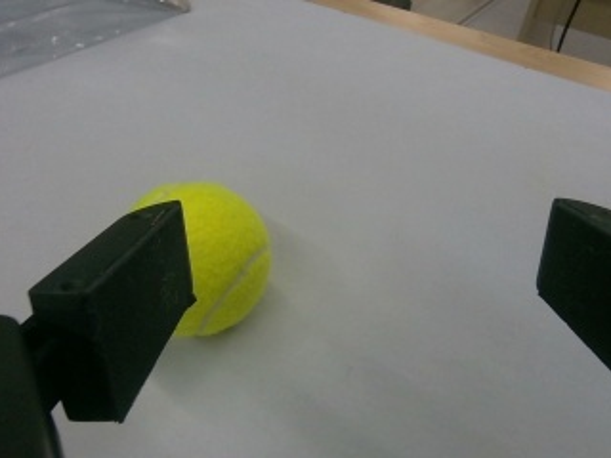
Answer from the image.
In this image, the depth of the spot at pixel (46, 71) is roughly 14.4 inches.
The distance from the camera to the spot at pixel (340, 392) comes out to 6.9 inches.
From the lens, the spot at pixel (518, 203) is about 9.1 inches away.
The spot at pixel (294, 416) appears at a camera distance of 6.6 inches.
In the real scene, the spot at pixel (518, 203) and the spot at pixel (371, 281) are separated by 4.1 inches, point to point.
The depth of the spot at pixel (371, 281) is 8.0 inches.
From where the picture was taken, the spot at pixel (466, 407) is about 6.5 inches away.
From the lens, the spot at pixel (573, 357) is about 6.8 inches away.
